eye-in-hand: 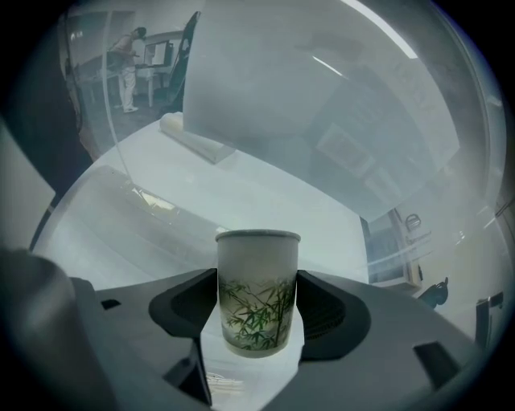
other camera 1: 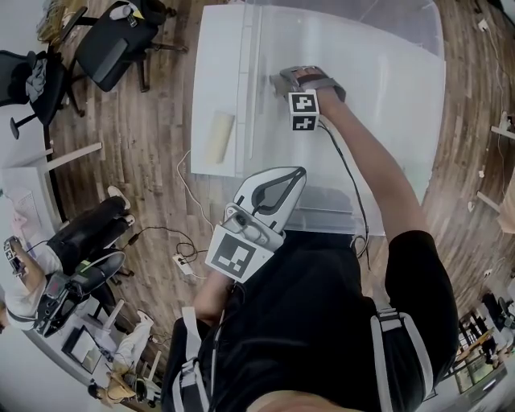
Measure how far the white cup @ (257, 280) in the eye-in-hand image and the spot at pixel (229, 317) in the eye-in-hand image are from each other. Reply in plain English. The vector from the white cup @ (257, 280) in the eye-in-hand image to the spot at pixel (229, 317) in the eye-in-hand image has a length of 4.3 cm.
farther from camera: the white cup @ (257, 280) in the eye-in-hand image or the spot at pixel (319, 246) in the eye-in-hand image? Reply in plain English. Of the white cup @ (257, 280) in the eye-in-hand image and the spot at pixel (319, 246) in the eye-in-hand image, the more distant from the viewpoint is the spot at pixel (319, 246) in the eye-in-hand image.
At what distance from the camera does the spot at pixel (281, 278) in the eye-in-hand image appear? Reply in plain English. Looking through the camera, the spot at pixel (281, 278) in the eye-in-hand image is about 8.1 cm away.
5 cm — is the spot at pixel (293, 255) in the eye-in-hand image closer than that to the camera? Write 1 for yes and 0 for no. 0
